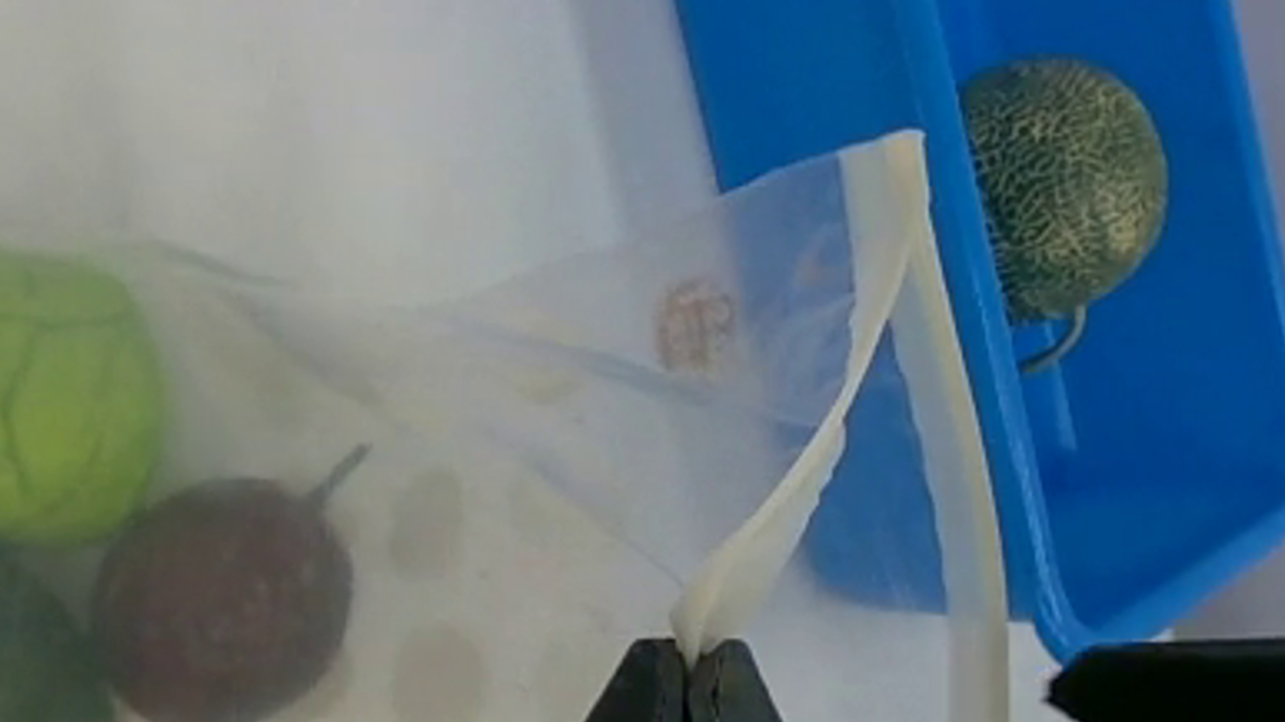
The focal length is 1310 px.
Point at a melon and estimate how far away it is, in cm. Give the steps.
Position in the image: (1066, 141)
Endpoints: (1047, 62), (1099, 296)
Size in pixels = √((1099 − 1047)² + (296 − 62)²) = 240 px
True size ≈ 10.4 cm
Distance from the camera = focal length × true size / size in pixels = 1310 × 10.4 / 240 = 56.8 cm
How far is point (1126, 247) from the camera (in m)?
0.550
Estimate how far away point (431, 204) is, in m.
0.435
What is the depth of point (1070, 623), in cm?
45.9
